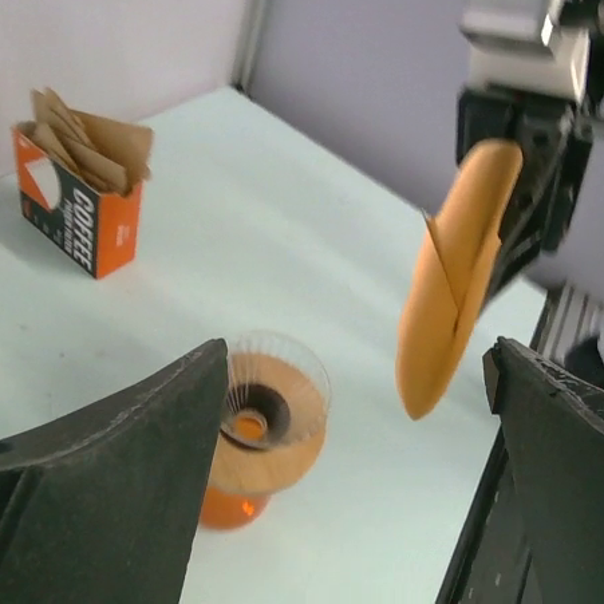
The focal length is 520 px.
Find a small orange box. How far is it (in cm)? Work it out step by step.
Location: (91, 225)
Opposite edges: (17, 177), (137, 240)
Span in pixels = √((137 − 17)² + (240 − 177)²) = 136 px
Physical span ≈ 14.8 cm
Distance from the camera = focal length × physical span ÷ span in pixels = 520 × 14.8 ÷ 136 = 56.6 cm
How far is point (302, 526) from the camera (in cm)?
51.6
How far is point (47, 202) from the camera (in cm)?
58.7
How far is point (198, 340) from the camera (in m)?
0.61
